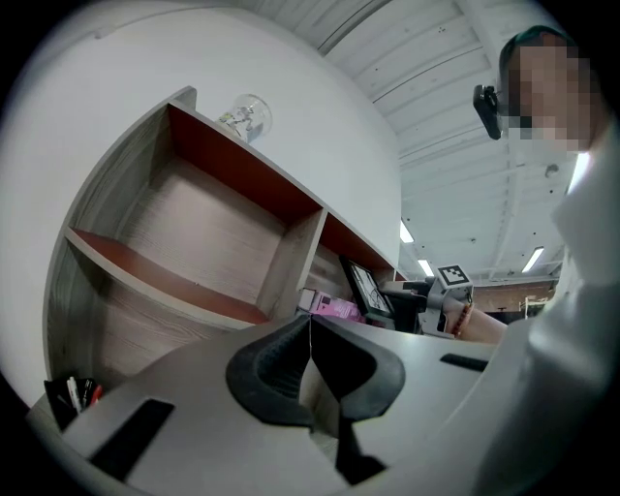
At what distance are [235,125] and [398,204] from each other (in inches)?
37.85

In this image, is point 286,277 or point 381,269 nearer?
point 286,277

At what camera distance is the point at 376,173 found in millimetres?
693

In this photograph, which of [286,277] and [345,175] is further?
[345,175]

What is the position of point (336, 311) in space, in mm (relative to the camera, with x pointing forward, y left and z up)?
(202, -41, -96)

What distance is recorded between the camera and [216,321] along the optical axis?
0.133 meters

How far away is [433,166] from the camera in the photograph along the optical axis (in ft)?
4.478

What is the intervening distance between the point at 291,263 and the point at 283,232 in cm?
11.6

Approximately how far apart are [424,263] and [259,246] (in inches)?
154.74

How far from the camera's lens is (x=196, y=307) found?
124 millimetres

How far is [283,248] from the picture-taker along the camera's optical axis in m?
0.299

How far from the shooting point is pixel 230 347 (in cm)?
6.1

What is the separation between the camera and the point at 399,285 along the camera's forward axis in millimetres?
273

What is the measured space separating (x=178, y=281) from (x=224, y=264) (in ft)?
0.297

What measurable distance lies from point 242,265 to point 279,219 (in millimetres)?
134

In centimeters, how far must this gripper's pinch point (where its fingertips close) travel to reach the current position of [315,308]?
7.6

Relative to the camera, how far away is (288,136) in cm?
37.5

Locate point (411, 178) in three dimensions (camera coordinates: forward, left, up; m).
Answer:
(1.673, -1.420, 0.935)

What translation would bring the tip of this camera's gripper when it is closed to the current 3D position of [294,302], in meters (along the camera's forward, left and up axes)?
(0.086, 0.027, -0.026)

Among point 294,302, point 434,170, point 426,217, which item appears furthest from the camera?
point 426,217

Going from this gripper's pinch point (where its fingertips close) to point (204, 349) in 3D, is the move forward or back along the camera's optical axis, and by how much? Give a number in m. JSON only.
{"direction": "back", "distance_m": 0.055}

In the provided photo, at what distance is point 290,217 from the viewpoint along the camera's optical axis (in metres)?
0.316

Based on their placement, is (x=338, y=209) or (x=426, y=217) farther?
(x=426, y=217)

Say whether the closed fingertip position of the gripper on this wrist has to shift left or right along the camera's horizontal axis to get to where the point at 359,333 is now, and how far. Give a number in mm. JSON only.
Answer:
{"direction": "right", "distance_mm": 22}

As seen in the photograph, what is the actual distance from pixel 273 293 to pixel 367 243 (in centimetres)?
23.0

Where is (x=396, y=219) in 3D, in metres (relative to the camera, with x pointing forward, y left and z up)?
(0.782, -0.522, 0.158)

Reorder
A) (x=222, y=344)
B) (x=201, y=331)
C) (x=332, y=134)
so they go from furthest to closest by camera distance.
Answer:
(x=332, y=134) → (x=201, y=331) → (x=222, y=344)
